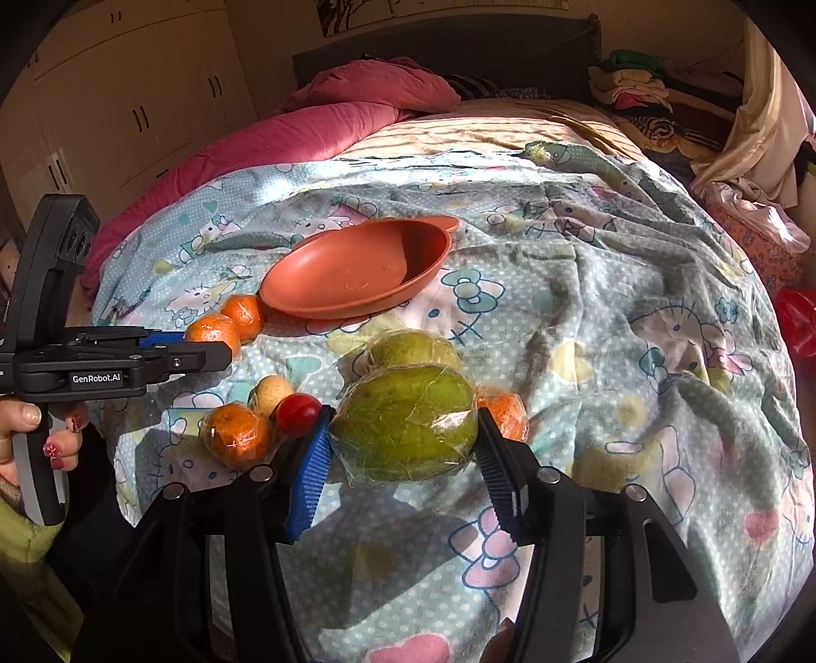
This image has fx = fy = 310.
Could a parallel gripper set to 10 cm close around the green fruit at pixel (x=406, y=422)? yes
Between the red round fruit at pixel (x=299, y=410) and the orange at pixel (x=245, y=309), which is further from where the shot was taken? the orange
depth from camera for the pink duvet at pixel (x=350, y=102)
No need to be exact. 74 cm
